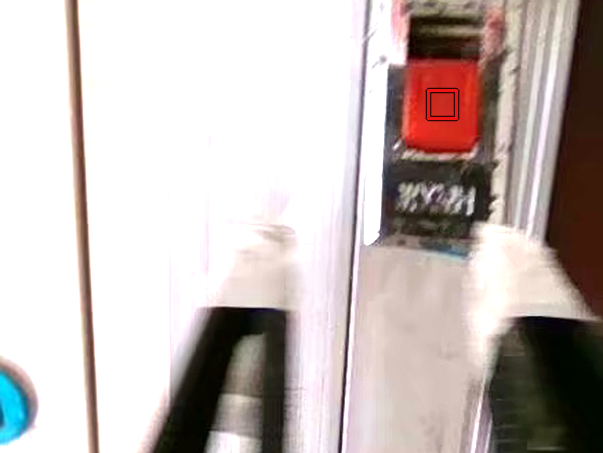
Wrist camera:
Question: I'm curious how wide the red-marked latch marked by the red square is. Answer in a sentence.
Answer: It measures about 1.2cm.

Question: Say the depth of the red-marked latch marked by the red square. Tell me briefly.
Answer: Somewhere near 13.1cm.

